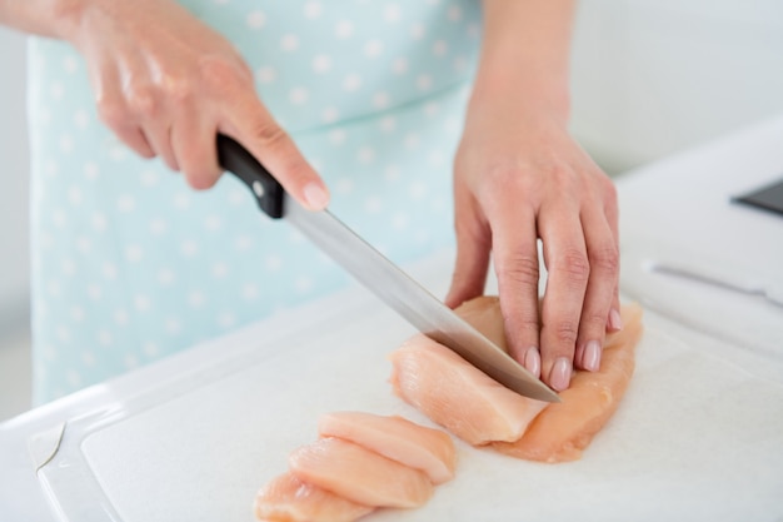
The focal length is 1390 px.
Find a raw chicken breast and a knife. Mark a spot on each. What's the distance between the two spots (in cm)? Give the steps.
Raw chicken breast: pixel (583, 401), depth ≈ 76.6 cm
Knife: pixel (380, 274), depth ≈ 80.1 cm
Offset across the image ≈ 13.2 cm
Depth offset = 80.1 − 76.6 = 3.5 cm
Distance = √(offset across the image² + depth offset²) = √(13.2² + 3.5²) = 13.7 cm
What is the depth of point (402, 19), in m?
0.972
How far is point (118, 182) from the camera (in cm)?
96.5
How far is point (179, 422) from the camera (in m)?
0.804
